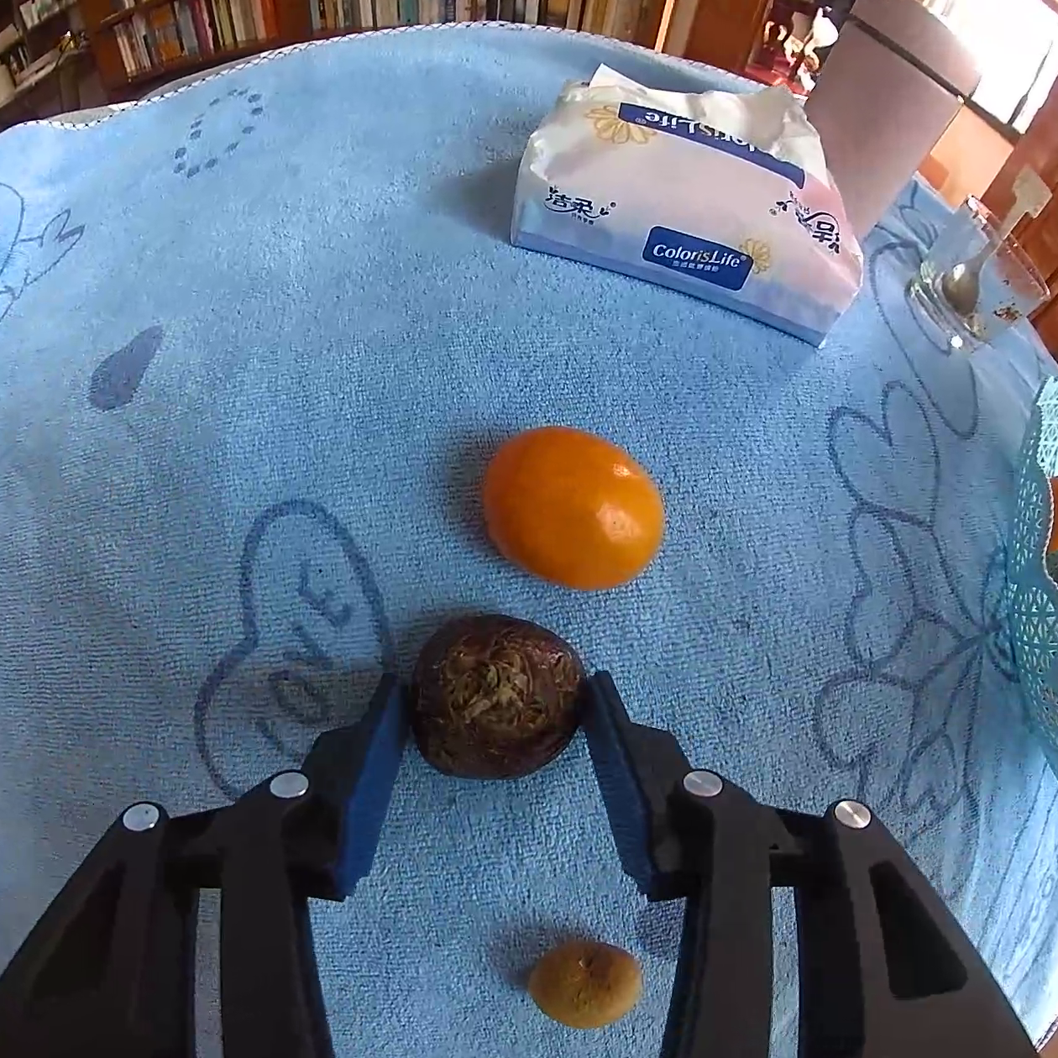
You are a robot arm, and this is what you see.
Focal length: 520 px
Taking x to grow rightward, would the offset dx = x_object - x_centre for the tissue pack be negative or positive?
Positive
Suppose the photo is turned upside down. Does the tissue pack end up nearer the top than the small yellow-brown fruit at pixel 586,983?
No
Suppose a sheet of paper hides the photo's left half. Would most of the tissue pack be hidden?
No
Suppose the photo is turned upside down. Does the tissue pack end up nearer the top than the orange at pixel 573,510?
No
